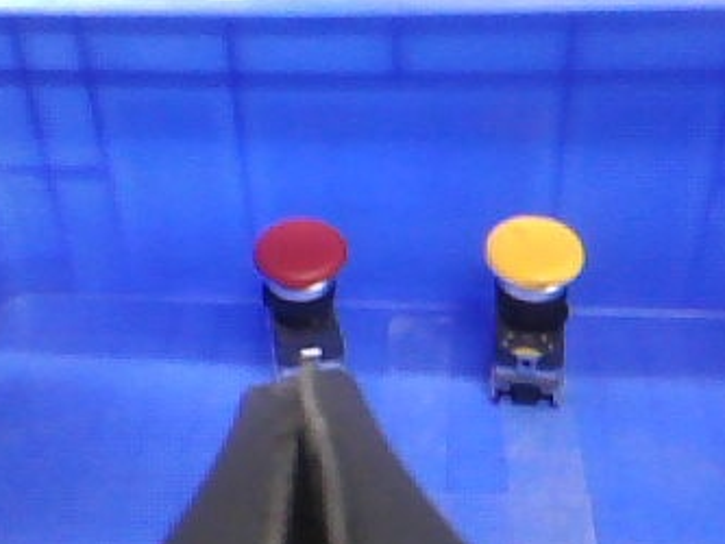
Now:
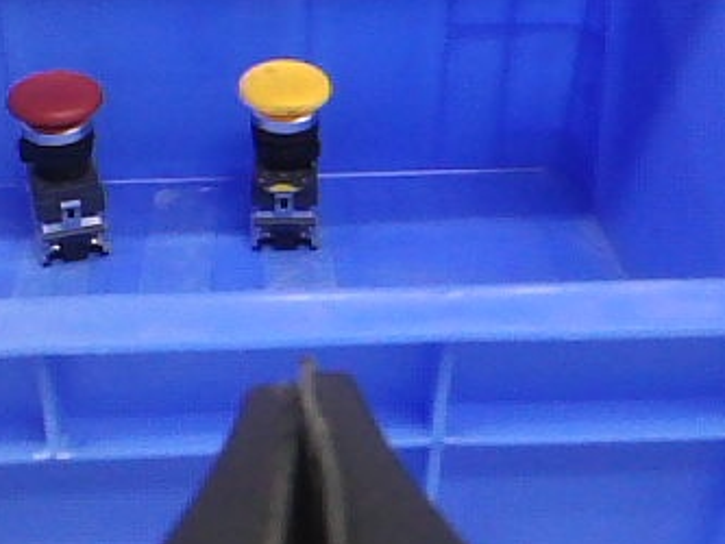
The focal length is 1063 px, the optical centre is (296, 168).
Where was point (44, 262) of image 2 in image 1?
hidden
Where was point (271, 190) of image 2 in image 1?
[514, 352]
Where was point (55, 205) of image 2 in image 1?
[296, 352]
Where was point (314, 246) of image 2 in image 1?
[556, 404]
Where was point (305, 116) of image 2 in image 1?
[554, 286]
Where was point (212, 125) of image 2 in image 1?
[450, 255]
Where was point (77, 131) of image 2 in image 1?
[320, 287]
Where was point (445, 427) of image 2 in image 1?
out of view
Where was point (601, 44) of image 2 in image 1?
out of view
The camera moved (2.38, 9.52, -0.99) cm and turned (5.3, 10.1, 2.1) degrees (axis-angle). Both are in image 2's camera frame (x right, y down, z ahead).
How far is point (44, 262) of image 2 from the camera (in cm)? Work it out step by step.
In image 1: hidden, so can't triangulate
Depth by eye ≈ 41.4 cm
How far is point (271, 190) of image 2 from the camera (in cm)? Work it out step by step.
In image 1: (514, 352)
Lens distortion: small
Without the rotation = (514, 352) rotated by (-5.3, -10.1, -2.1) degrees = (334, 446)
Disparity in y = 446 − 190 = 256 px
Pixels from centre = 446 − 168 = 278 px
Depth = (focal length × move down − pixels from centre × move ahead) / disparity = (1063 × 9.52 − 278 × (-0.99)) / 256 = (10119.76 − (-275.22)) / 256 = 10394.98 / 256 = 40.6 cm
